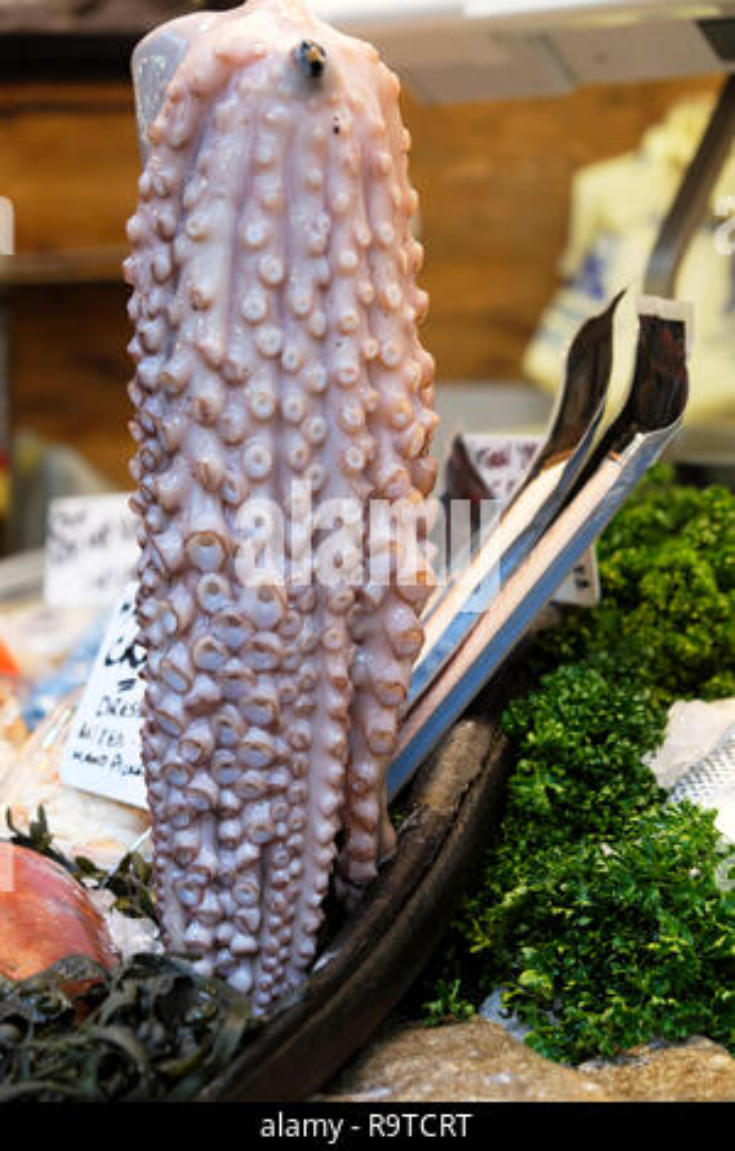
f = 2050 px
The estimated depth of the spot at pixel [388, 228] from the camera is 0.928 meters.
The spot at pixel [523, 13] is at a depth of 1.342 meters.
The white price tag @ [111, 716] appears at a camera distance of 1.176 meters.
In terms of distance to the camera, between the spot at pixel [378, 135] and the spot at pixel [135, 838] the larger belongs to the spot at pixel [135, 838].
